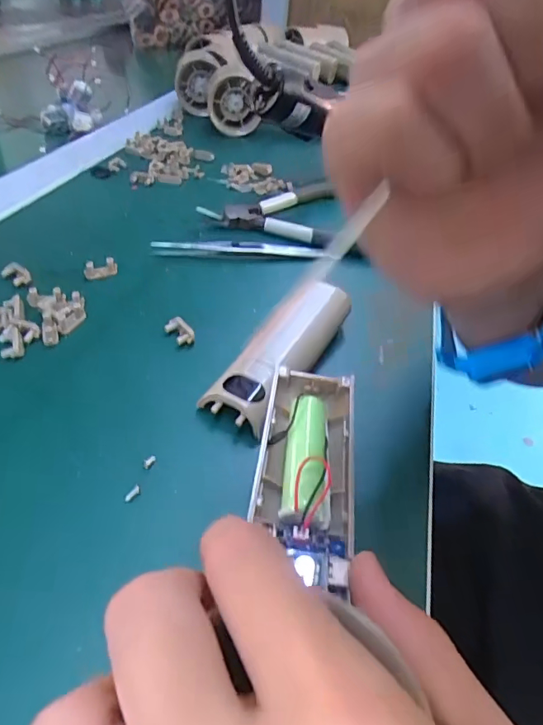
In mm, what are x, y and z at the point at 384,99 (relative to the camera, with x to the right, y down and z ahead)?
(25, -58, 103)

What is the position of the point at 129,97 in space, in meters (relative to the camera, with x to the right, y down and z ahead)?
(-0.259, -0.484, 0.856)

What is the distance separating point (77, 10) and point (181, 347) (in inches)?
53.49

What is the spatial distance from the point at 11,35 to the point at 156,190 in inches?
29.12

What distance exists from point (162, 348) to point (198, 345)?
0.062 ft

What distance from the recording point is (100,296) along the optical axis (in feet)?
0.90

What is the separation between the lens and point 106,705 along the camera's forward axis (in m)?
0.09

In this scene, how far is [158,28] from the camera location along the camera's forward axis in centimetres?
80.2

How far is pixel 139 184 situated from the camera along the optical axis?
0.38 m

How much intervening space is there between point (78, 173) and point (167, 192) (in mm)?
79

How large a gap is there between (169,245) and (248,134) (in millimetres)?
254

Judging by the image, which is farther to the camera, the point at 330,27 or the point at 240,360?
the point at 330,27

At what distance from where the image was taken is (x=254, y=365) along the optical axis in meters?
0.23

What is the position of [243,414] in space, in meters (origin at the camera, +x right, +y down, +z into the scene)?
(-0.013, 0.023, 0.209)

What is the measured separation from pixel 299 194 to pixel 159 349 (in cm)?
20.5

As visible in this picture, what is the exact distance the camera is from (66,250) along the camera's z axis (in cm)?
30.2

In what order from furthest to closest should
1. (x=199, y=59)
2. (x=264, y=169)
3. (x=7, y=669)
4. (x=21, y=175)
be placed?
1. (x=199, y=59)
2. (x=264, y=169)
3. (x=21, y=175)
4. (x=7, y=669)

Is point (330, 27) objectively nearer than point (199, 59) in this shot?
No

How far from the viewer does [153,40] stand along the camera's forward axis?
849 mm

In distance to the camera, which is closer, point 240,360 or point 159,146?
point 240,360

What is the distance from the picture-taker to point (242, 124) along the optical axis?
1.624 ft

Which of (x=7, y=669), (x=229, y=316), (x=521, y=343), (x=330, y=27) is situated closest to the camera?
(x=7, y=669)

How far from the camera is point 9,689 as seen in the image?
0.16 m
